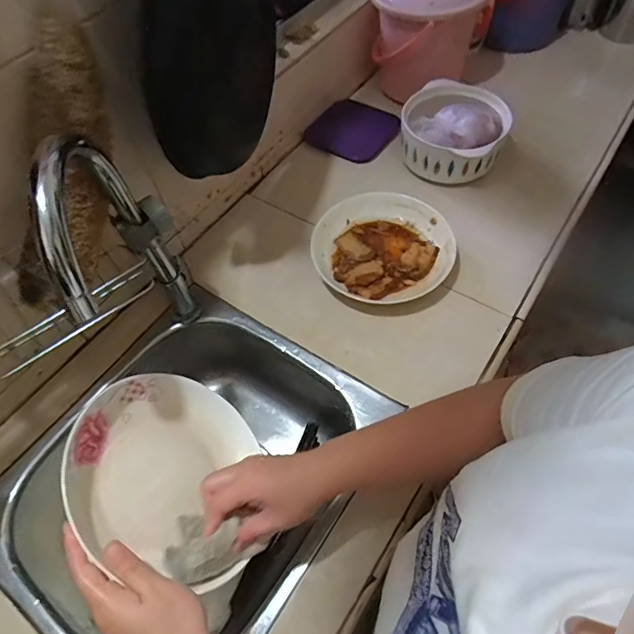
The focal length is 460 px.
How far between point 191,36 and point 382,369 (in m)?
0.449

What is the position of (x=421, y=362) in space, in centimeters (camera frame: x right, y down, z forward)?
(13.9, 6.0, 60.4)

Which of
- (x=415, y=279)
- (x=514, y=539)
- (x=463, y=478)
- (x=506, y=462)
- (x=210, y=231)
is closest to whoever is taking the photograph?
(x=514, y=539)

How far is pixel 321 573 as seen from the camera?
48.0 cm

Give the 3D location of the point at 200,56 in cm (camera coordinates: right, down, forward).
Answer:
(-13.2, -29.6, 51.9)

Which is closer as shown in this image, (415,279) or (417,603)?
(417,603)

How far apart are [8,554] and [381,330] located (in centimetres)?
51.4

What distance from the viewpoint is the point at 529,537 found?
259 mm

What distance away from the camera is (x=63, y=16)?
0.407 m

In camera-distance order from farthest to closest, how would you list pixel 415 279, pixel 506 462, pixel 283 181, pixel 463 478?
1. pixel 283 181
2. pixel 415 279
3. pixel 463 478
4. pixel 506 462

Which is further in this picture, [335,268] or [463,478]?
[335,268]

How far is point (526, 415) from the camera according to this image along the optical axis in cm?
33.6

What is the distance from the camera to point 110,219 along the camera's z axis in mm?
506

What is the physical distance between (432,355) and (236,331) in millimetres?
280

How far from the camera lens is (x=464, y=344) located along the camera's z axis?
619 mm

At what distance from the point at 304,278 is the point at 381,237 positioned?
0.455ft

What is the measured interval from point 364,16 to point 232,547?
2.871 ft

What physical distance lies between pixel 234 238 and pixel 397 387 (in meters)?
0.363

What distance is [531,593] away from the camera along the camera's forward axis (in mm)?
235

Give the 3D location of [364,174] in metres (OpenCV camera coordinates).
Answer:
(0.089, -0.264, 0.847)

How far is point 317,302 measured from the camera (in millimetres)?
667

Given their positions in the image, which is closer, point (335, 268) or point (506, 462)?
point (506, 462)

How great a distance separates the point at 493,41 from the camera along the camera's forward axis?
1.220 m
